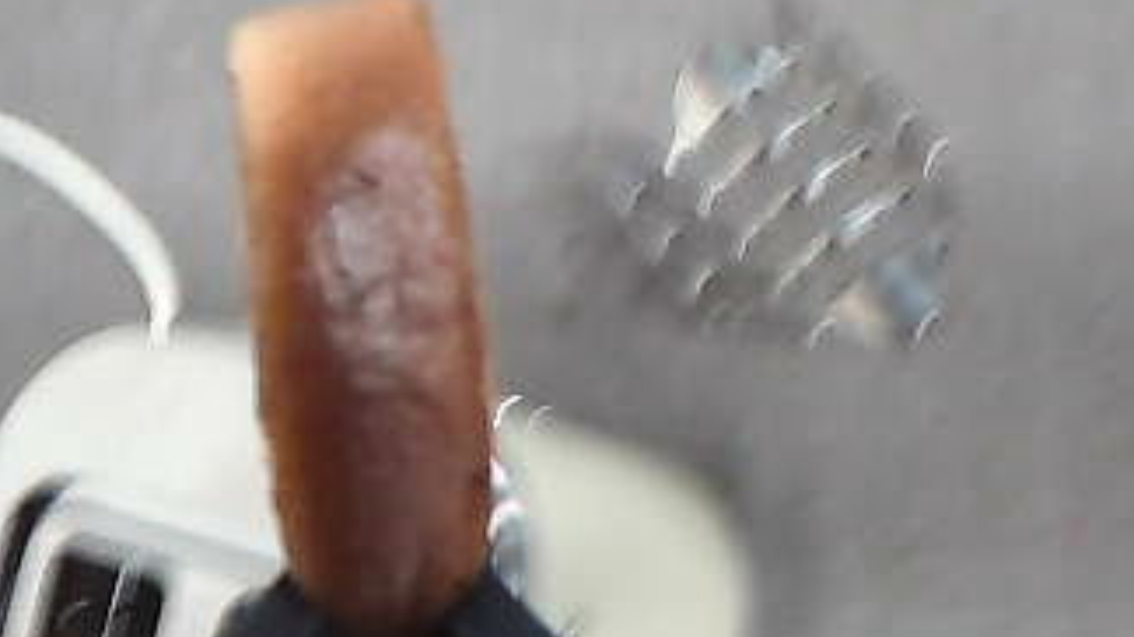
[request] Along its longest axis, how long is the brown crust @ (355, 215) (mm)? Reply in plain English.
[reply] 46 millimeters end to end.
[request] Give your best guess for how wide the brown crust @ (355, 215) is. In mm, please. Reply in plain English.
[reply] 16 millimeters or so.
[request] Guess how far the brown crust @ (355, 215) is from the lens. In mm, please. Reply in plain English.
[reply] The brown crust @ (355, 215) sits about 111 millimeters away.
